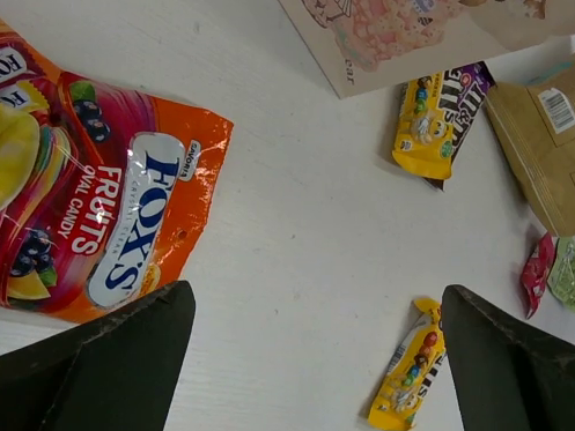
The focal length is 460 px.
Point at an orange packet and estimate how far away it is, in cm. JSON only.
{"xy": [98, 227], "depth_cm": 20.9}
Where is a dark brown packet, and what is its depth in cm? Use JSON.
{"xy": [466, 90], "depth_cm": 42.1}
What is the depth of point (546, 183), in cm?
48.6
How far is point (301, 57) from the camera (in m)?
0.32
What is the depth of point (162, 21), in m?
0.26
